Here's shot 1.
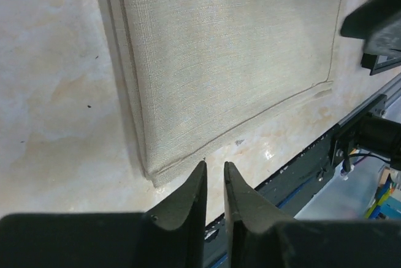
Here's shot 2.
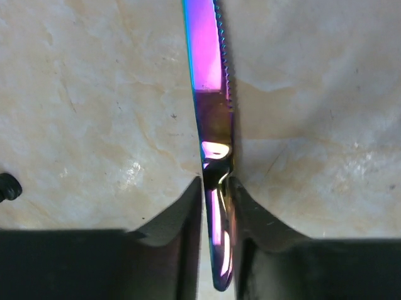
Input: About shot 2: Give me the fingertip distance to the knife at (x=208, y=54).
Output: 2.7 inches
